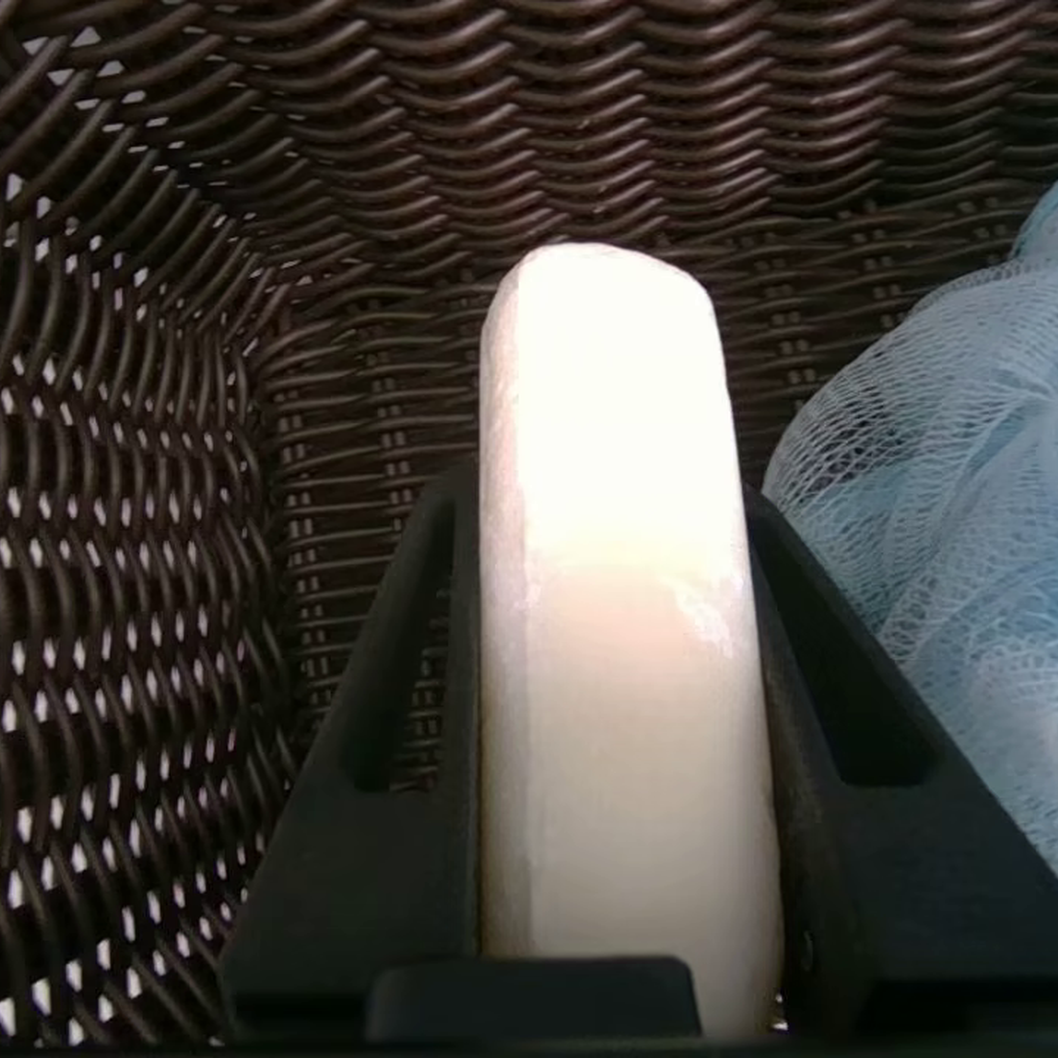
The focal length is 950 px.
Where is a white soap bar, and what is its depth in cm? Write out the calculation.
Position in the image: (626, 791)
Edges: (482, 643), (755, 641)
Apparent size = √((755 − 482)² + (643 − 641)²) = 273 px
Actual size ≈ 2.6 cm
Depth = focal length × actual size ÷ apparent size = 950 × 2.6 ÷ 273 = 9.0 cm
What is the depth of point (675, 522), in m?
0.093
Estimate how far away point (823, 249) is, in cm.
19.2
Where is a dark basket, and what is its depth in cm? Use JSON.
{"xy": [84, 247], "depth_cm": 15.5}
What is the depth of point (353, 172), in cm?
17.0
